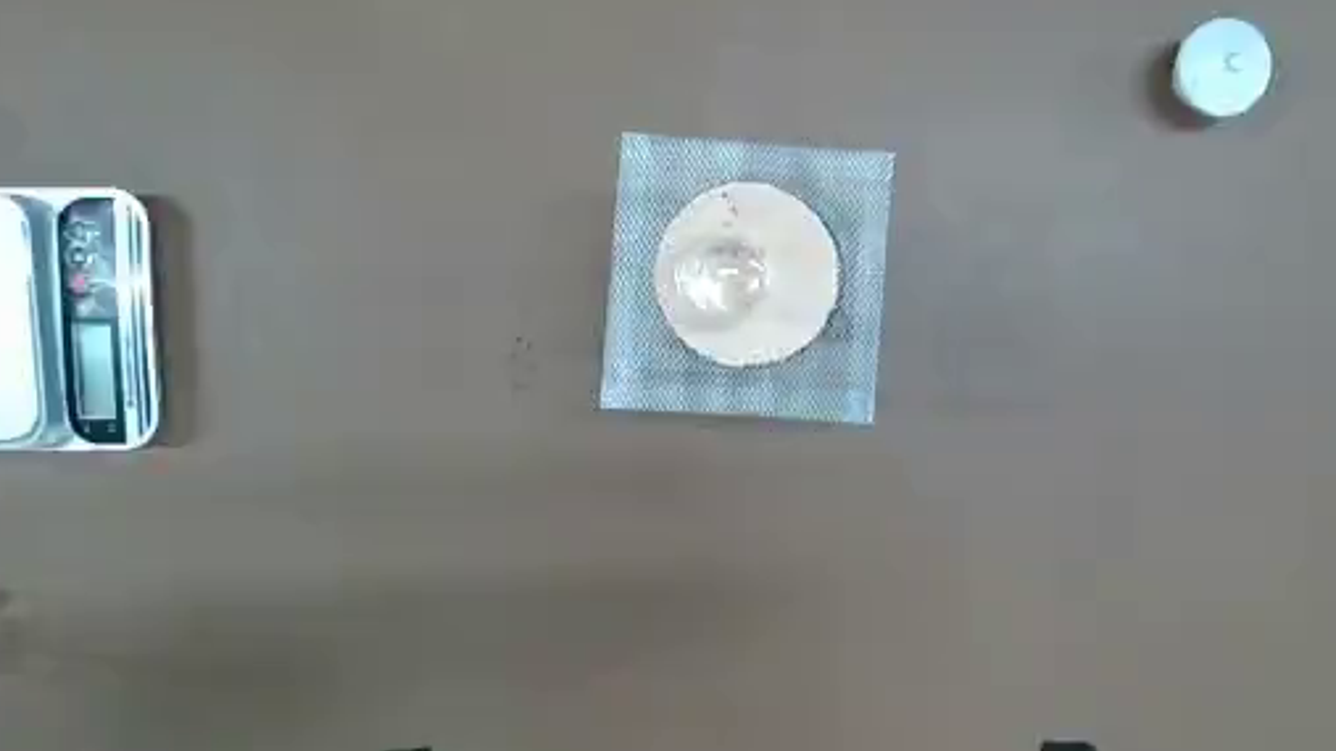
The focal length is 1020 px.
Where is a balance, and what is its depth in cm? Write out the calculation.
Position in the image: (54, 259)
Opposite edges: (59, 191), (59, 449)
Apparent span = 449 - 191 = 258 px
Actual span ~ 14.6 cm
Depth = focal length * actual span / apparent span = 1020 * 14.6 / 258 = 57.7 cm
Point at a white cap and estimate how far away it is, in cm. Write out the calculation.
Position in the image: (1226, 61)
Opposite edges: (1222, 19), (1222, 117)
Apparent span = 117 - 19 = 98 px
Actual span ~ 5.1 cm
Depth = focal length * actual span / apparent span = 1020 * 5.1 / 98 = 53.1 cm
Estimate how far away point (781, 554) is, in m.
0.60
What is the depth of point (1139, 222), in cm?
58.9
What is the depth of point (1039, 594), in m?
0.60
